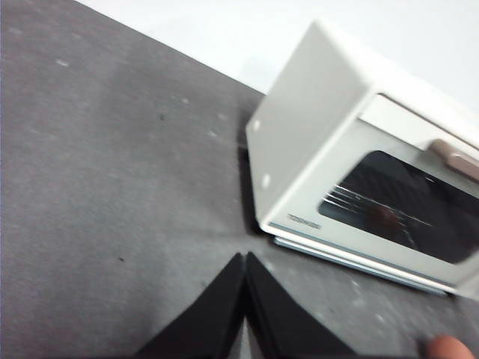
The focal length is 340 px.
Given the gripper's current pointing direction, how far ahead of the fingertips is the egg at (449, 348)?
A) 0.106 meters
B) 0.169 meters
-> B
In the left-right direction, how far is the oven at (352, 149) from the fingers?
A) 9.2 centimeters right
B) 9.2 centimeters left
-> A
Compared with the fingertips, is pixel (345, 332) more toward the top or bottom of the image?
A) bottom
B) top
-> A
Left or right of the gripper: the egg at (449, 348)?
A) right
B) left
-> A
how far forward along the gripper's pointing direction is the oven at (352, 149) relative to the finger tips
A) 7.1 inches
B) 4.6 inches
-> A
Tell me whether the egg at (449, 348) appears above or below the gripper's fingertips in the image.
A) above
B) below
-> B
